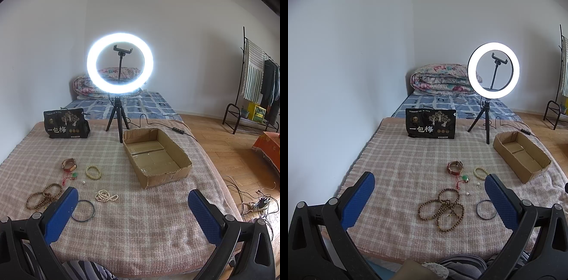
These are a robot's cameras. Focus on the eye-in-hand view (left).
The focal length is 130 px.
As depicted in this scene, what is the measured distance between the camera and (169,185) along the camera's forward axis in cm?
39.0

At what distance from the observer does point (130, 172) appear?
0.43m

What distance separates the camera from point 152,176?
1.106 ft

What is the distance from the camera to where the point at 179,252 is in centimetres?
20.9

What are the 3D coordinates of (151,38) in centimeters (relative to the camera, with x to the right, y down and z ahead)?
(16.9, -136.9, 138.6)

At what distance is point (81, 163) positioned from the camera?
0.45 m

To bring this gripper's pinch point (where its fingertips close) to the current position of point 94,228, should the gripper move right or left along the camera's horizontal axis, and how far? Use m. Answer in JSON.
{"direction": "left", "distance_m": 0.101}

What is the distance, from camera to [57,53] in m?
0.79

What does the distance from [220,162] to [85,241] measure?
3.841 feet

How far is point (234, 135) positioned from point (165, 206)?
1.80 m

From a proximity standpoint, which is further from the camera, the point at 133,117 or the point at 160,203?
the point at 133,117

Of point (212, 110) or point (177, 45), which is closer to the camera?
point (177, 45)

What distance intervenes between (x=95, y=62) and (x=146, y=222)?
1.826 feet

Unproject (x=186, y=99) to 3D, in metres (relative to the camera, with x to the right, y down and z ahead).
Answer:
(0.714, -0.619, 1.876)

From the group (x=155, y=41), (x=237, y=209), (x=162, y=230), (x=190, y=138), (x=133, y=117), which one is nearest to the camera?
(x=162, y=230)

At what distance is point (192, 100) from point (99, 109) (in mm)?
1483

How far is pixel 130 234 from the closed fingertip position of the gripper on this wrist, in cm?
21.7

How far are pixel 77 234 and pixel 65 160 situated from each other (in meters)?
0.28

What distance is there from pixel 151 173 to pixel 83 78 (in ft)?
3.92

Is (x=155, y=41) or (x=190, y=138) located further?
(x=155, y=41)

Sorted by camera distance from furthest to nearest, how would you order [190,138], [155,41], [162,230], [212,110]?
1. [212,110]
2. [155,41]
3. [190,138]
4. [162,230]

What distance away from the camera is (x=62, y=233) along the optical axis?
224 mm

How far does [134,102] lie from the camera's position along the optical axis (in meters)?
1.21

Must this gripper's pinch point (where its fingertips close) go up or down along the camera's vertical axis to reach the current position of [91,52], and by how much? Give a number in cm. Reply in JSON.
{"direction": "up", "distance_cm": 37.6}

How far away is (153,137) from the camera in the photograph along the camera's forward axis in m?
0.59

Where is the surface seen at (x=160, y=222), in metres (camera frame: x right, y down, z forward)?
(0.055, 0.205, 0.282)

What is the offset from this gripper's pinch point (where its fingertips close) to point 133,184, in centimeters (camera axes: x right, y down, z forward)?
(-1.3, 9.0, 26.2)
